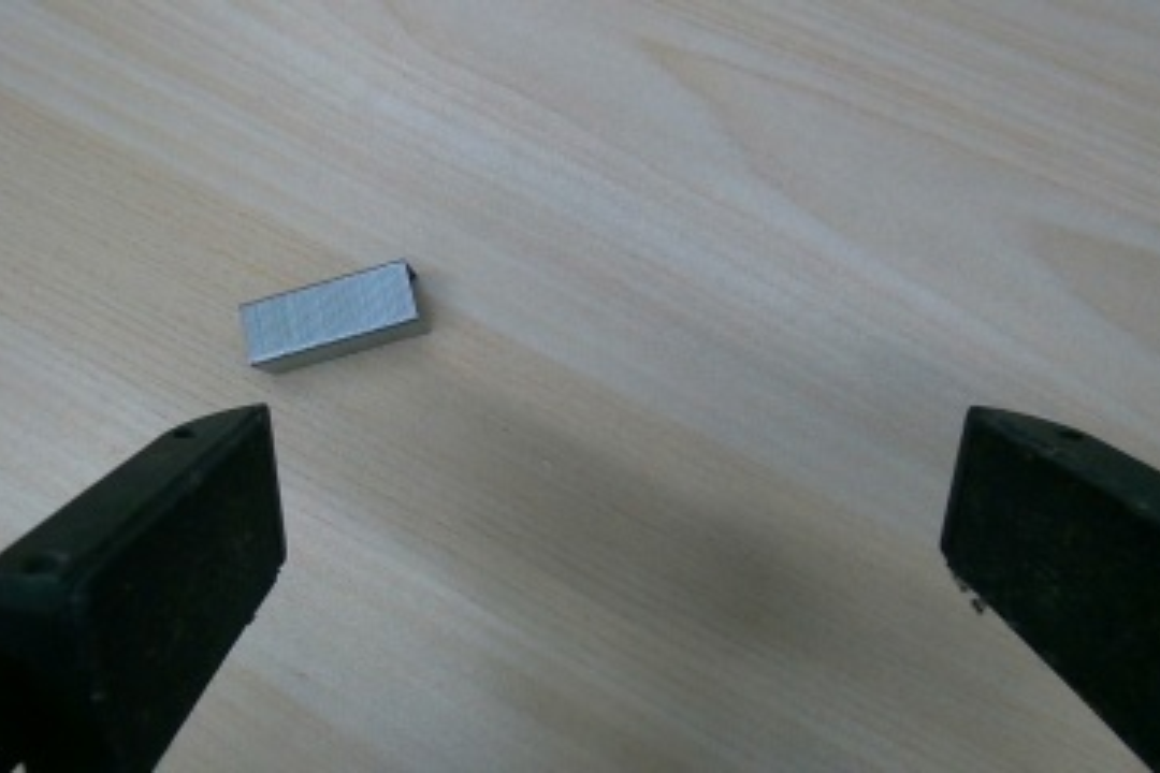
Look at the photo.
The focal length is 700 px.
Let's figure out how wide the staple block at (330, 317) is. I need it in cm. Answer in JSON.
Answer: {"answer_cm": 1.4}
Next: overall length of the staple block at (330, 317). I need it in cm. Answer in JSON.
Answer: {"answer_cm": 3.4}
